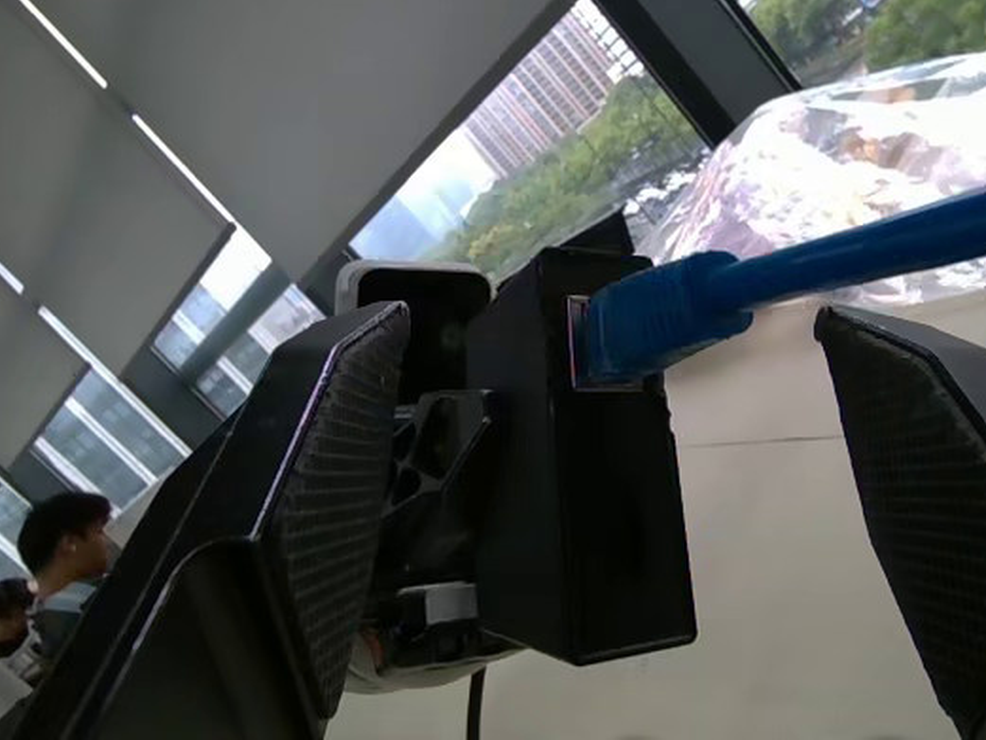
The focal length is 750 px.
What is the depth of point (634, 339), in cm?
10.2
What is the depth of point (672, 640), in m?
0.116
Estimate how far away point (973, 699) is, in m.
0.067
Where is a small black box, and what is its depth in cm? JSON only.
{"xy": [583, 568], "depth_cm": 11.4}
